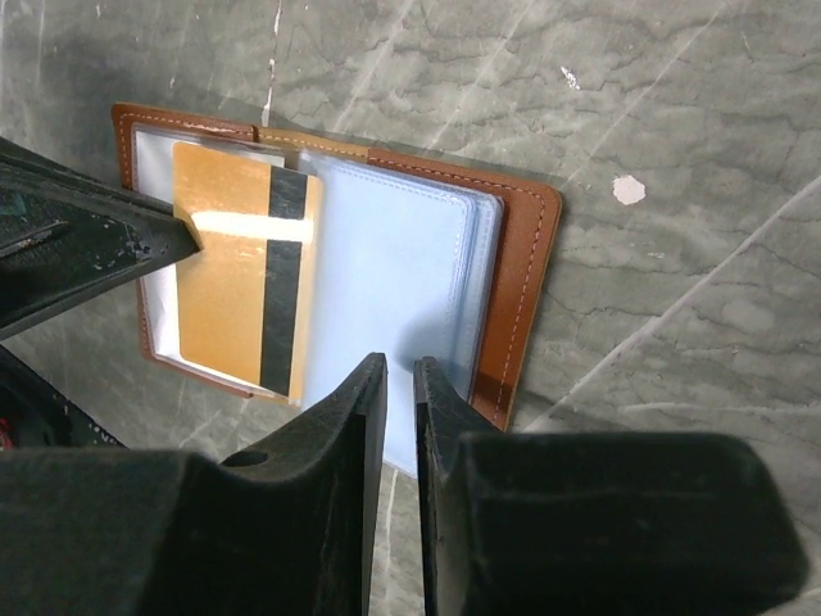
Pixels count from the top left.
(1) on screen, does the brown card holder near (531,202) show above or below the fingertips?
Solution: above
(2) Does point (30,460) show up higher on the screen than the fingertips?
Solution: no
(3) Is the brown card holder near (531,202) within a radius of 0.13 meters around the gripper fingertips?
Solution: yes
